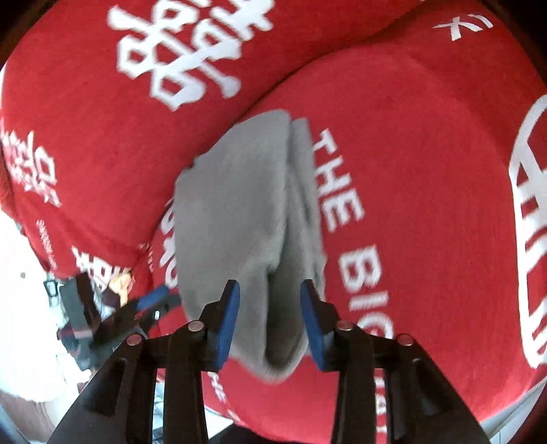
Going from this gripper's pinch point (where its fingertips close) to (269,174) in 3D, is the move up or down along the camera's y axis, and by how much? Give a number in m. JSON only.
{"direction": "up", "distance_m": 0.087}

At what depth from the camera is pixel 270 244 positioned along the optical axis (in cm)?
17.6

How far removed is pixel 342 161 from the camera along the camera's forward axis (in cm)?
17.9

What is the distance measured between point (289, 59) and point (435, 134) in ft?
0.62

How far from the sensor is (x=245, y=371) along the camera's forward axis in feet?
0.75

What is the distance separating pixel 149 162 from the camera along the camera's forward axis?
303 mm

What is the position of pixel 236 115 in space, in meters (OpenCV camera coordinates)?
(-0.046, -0.173, 0.281)

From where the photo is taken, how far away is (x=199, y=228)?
26.0 cm

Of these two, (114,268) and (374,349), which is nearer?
(374,349)

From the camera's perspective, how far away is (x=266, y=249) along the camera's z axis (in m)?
0.18

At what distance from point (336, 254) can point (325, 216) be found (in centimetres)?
3.6

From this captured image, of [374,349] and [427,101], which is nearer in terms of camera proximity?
[374,349]

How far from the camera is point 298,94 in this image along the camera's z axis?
22.3 cm

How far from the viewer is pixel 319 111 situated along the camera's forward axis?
0.20 meters

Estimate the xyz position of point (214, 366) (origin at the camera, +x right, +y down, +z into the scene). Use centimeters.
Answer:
(-2.0, 5.3, 6.7)

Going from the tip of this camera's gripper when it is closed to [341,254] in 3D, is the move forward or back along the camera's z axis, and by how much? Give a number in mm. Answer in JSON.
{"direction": "forward", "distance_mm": 40}

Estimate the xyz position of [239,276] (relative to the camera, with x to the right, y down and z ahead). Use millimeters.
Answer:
(-27, 43, 193)

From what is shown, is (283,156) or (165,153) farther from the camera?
(165,153)

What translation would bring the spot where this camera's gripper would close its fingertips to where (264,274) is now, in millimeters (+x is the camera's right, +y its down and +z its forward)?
(-4, 2, 46)

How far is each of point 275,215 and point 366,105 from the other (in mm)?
146

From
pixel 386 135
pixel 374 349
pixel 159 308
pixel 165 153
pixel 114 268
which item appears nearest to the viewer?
pixel 374 349

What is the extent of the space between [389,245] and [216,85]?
261 millimetres

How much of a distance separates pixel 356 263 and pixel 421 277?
5.6 cm

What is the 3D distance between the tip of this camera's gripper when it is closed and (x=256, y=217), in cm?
8.2

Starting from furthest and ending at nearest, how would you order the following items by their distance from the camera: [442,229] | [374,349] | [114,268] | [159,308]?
[114,268] > [159,308] > [442,229] > [374,349]

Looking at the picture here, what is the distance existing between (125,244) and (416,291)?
2.315 feet

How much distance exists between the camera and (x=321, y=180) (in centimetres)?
19.2
